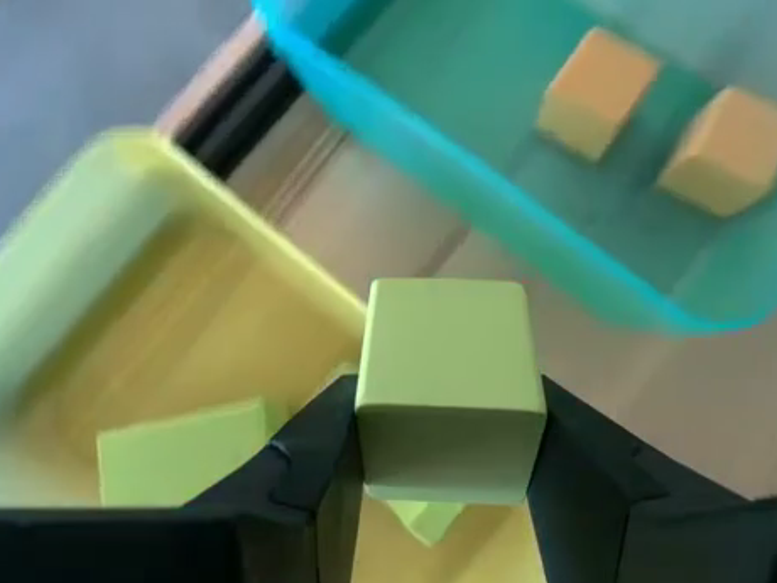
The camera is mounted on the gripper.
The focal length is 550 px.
Question: Depth check: which is nearer the camera, the teal bin @ (426,70) or the light green block @ (448,382)?
Answer: The light green block.

Question: Grasp planning: width of the light green block @ (448,382)?
Answer: Around 2.9 cm.

